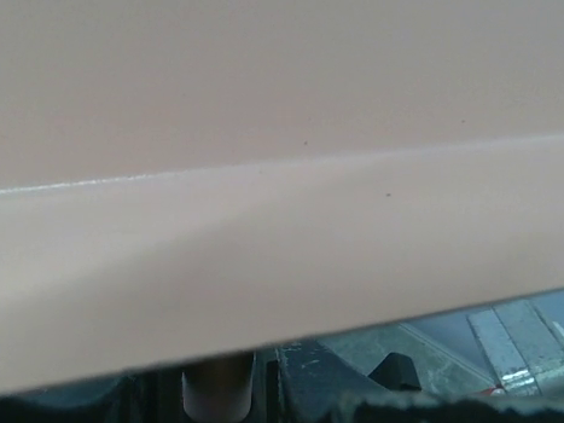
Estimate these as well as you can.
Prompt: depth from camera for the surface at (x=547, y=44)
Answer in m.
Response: 0.104

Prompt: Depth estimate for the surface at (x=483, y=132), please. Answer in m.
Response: 0.103

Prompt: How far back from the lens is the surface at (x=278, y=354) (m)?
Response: 0.089

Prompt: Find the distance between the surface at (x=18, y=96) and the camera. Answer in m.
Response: 0.084

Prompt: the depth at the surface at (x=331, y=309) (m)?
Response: 0.071

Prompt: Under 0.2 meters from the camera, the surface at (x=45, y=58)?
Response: Yes.

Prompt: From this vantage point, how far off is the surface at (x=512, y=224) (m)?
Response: 0.086

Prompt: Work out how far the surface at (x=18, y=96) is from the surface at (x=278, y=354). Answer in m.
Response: 0.062

